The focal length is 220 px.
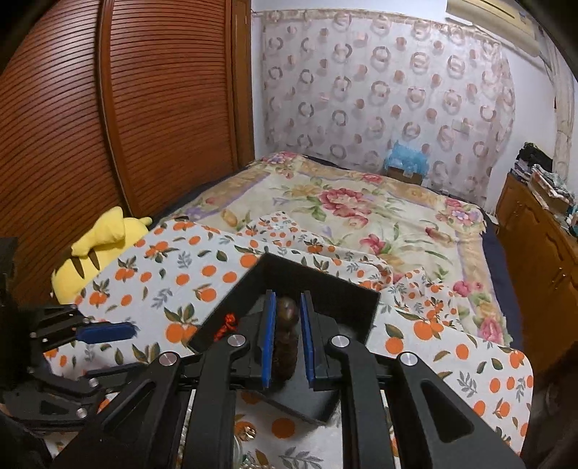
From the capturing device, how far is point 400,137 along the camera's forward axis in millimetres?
1556

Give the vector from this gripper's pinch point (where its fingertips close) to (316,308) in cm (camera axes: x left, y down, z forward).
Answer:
(-3.1, 3.7, 11.1)

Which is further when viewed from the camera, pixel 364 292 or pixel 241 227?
pixel 241 227

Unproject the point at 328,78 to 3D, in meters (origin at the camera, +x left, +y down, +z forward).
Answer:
(-0.347, -1.417, 1.502)

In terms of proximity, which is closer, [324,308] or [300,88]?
[324,308]

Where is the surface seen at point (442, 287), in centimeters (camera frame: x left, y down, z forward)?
(-48.1, 13.8, 56.1)

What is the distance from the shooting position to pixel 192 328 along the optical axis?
227 mm

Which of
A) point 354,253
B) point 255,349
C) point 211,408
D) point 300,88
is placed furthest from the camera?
point 300,88

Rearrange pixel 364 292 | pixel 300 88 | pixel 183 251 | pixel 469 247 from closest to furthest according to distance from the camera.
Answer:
pixel 364 292, pixel 183 251, pixel 469 247, pixel 300 88

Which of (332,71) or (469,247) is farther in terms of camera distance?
(332,71)

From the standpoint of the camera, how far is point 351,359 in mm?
68

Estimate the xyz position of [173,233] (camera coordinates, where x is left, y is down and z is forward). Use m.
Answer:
(0.204, -0.017, 0.361)

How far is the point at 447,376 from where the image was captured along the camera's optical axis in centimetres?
16.1

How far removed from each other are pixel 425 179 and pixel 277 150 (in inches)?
58.24

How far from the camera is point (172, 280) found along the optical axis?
0.922 ft

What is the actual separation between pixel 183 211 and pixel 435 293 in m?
0.937

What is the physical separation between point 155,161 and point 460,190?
2168mm

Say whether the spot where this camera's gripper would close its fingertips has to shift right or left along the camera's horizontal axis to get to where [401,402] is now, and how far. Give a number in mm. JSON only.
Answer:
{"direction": "right", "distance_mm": 35}

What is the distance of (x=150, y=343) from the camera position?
0.678 feet

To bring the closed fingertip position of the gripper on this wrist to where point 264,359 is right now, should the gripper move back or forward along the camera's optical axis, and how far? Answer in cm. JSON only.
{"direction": "back", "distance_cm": 5.6}

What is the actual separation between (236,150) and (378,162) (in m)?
1.261

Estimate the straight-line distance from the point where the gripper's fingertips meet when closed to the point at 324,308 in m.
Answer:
0.117

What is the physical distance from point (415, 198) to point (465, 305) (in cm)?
68.4

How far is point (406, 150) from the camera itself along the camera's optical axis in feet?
5.143

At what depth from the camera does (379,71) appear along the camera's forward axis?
4.209 ft

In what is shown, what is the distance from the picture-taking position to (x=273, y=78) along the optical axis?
1682 mm

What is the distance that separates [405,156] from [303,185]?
108.8 centimetres
